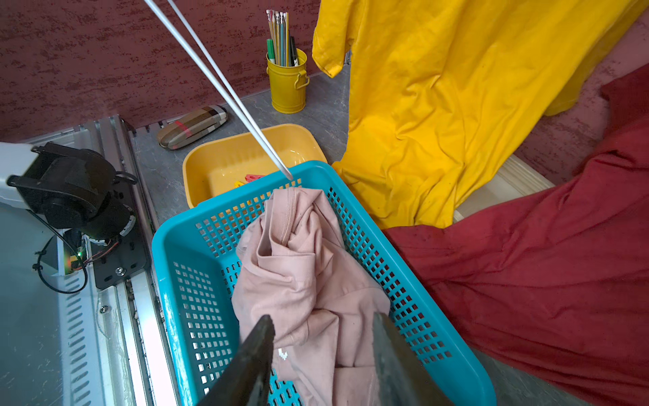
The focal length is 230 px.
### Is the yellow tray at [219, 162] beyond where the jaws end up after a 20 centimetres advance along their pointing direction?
yes

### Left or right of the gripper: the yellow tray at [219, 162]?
left

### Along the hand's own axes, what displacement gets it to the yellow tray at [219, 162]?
21.0 centimetres left / 5.9 centimetres down / 38.4 centimetres forward

